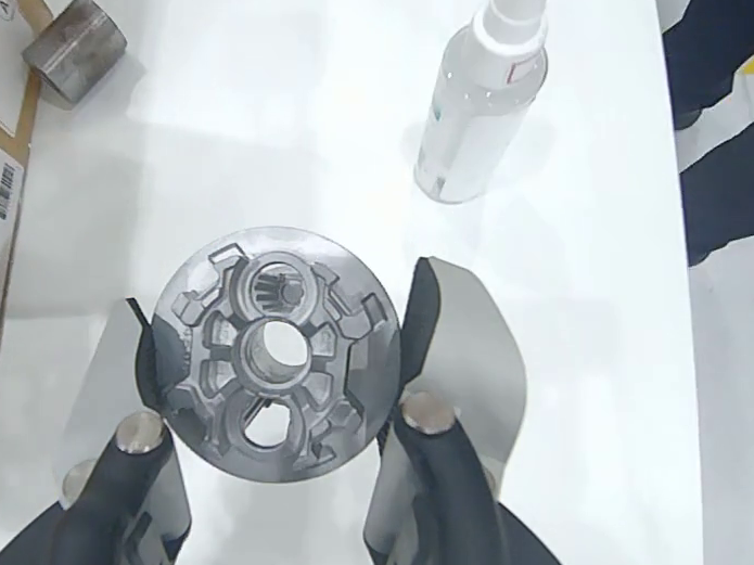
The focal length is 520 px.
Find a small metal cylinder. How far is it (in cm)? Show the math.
Pixel: (78, 46)
Opposite edges: (43, 84), (109, 17)
Span in the image = √((109 − 43)² + (84 − 17)²) = 94 px
Actual span ≈ 5.3 cm
Depth = focal length × actual span / span in the image = 520 × 5.3 / 94 = 29.3 cm
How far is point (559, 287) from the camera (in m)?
0.261
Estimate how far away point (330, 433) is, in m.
0.111
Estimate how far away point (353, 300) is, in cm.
11.4
